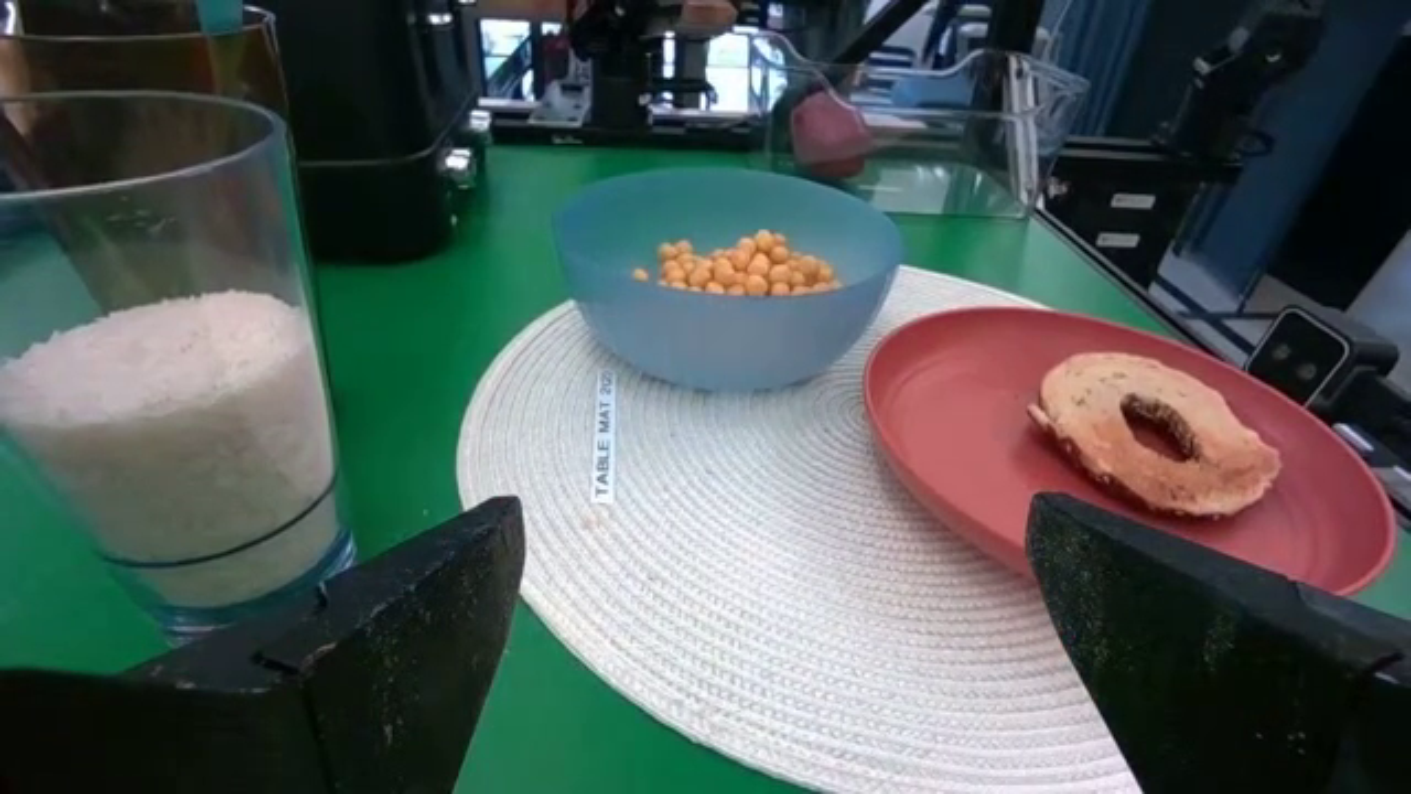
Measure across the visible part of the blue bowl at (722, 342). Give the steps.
True size: about 14.8 cm
Edge pixels: (567, 279), (891, 279)
Apparent size = 891 - 567 = 324 px
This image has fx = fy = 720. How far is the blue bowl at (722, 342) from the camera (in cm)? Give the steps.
Distance = focal length * true size / apparent size = 720 * 14.8 / 324 = 32.9 cm
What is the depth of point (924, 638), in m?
0.24
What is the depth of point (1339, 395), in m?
0.35
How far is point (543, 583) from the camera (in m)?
0.25
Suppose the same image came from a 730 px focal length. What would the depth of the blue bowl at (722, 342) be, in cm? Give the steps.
Distance = focal length * true size / apparent size = 730 * 14.8 / 324 = 33.3 cm
